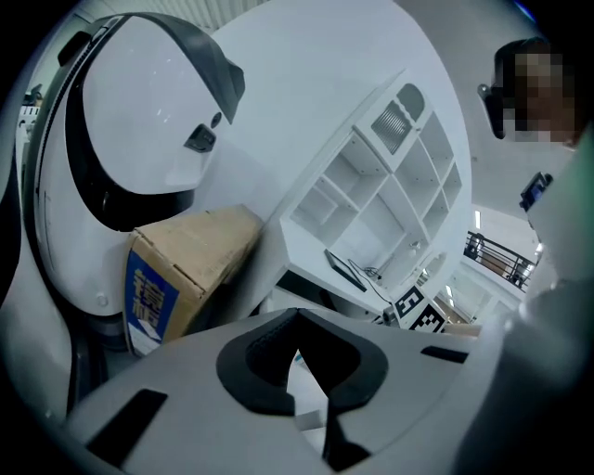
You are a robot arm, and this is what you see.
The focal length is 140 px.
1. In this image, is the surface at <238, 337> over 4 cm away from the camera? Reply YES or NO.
YES.
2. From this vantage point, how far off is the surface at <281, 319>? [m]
Somewhere near 0.084 m.
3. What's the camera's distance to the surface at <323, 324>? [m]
It's 0.079 m away.
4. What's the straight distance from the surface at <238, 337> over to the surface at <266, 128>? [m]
The distance is about 0.865 m.
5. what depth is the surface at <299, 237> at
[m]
Roughly 0.466 m from the viewpoint.
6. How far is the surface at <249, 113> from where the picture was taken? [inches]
About 22.9 in.
